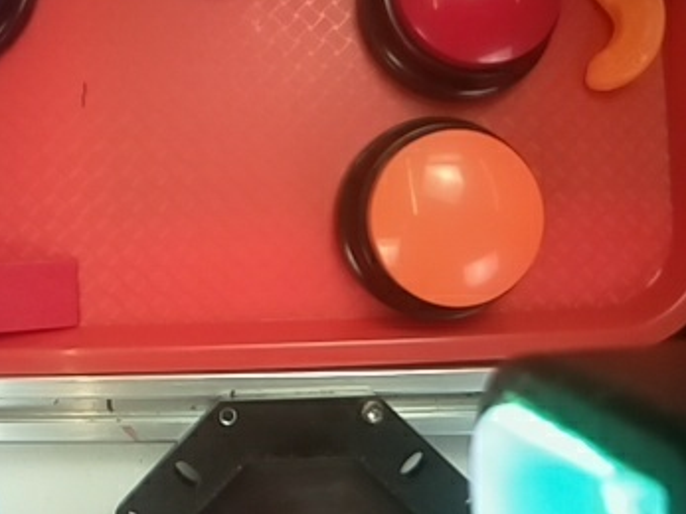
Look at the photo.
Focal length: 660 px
point x=119, y=295 distance to camera	27 centimeters
the red tray at x=238, y=315 z-depth	28 centimeters
measured distance the red tray at x=238, y=315 to point x=119, y=295	5 centimeters
